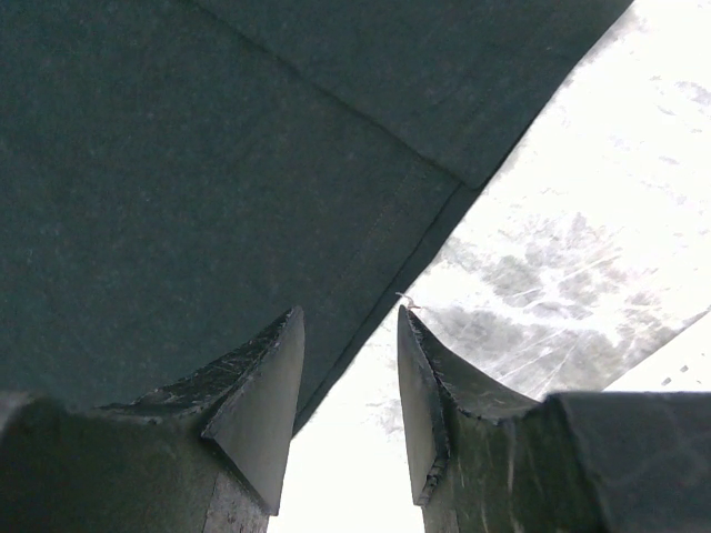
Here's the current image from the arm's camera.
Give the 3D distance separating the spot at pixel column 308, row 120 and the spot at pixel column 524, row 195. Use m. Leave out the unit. 0.101
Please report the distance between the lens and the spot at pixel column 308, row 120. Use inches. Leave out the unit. 7.4
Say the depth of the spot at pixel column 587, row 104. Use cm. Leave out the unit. 18.5
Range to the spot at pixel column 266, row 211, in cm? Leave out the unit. 19.9
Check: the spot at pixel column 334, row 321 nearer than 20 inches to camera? yes
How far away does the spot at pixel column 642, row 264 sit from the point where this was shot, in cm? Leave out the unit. 20.4
